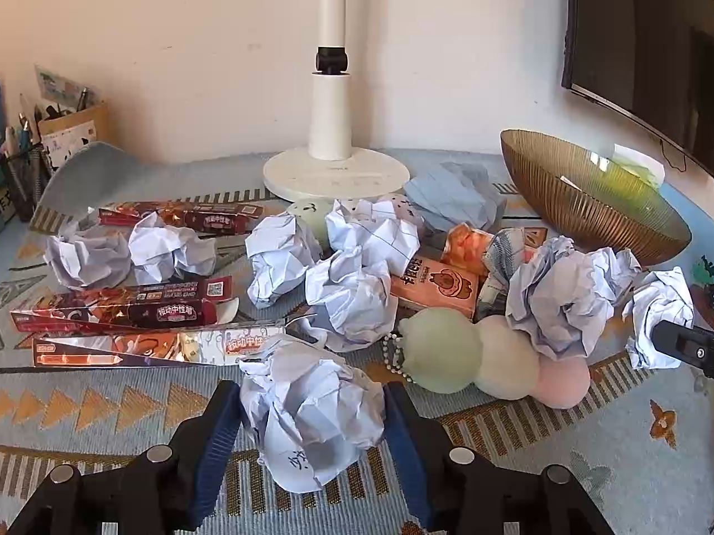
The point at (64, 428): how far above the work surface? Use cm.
0.0

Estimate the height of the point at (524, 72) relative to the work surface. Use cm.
15.5

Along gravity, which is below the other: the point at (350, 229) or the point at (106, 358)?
point at (106, 358)

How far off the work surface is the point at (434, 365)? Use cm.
2.3

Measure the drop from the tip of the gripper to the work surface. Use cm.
3.3

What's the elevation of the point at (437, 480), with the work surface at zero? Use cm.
7.0

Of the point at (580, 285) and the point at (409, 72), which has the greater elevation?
point at (409, 72)

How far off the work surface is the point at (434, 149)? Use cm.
0.0

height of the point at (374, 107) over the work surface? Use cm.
6.2

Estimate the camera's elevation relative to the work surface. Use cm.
14.7

